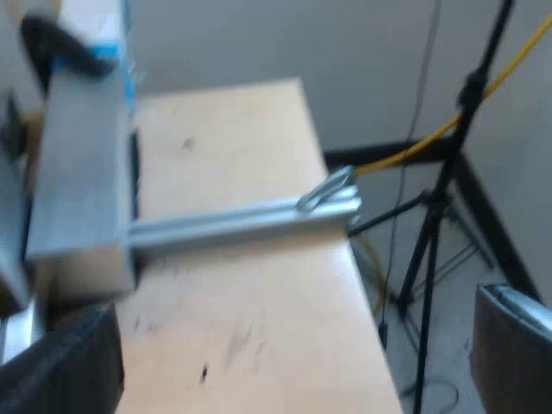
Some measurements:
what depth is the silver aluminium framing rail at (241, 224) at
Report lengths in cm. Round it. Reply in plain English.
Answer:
The silver aluminium framing rail at (241, 224) appears at a camera distance of 54 cm.
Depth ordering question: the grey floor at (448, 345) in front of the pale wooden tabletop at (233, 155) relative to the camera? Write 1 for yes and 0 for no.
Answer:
0
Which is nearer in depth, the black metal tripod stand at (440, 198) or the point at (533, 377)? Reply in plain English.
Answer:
Of the black metal tripod stand at (440, 198) and the point at (533, 377), the camera is closer to the point at (533, 377).
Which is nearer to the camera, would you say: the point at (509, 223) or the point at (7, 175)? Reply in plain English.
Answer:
Of the two, the point at (509, 223) and the point at (7, 175), the one nearest the camera is the point at (7, 175).
